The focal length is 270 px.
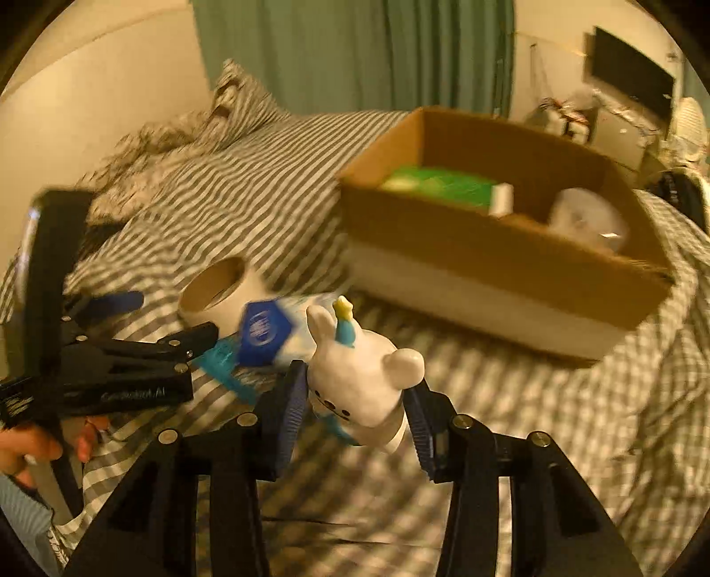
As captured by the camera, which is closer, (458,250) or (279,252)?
(458,250)

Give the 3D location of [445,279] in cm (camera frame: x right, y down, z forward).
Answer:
(5.1, -1.1, 14.9)

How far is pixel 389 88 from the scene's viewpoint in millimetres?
1577

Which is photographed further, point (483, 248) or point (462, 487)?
point (483, 248)

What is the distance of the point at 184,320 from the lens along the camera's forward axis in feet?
0.710

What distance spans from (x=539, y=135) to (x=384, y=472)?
0.999ft

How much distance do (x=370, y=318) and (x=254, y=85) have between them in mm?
651

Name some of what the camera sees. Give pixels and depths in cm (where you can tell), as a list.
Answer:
- green carton (439, 184): 16.7 cm
- clear round tub (590, 218)
- white bunny toy (360, 373): 9.4 cm
- cardboard box (502, 262): 12.0 cm

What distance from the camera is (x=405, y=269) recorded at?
0.159 metres

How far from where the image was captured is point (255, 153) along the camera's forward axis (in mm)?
429

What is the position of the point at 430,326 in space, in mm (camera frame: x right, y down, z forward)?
(53, 19, 188)

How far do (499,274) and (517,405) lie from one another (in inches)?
3.62

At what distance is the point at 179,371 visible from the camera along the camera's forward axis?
0.375 ft

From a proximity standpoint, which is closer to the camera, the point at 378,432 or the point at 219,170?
the point at 378,432

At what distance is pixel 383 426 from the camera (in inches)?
3.98

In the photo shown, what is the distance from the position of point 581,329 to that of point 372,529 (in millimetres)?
169

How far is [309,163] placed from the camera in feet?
1.218

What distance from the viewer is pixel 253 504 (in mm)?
44
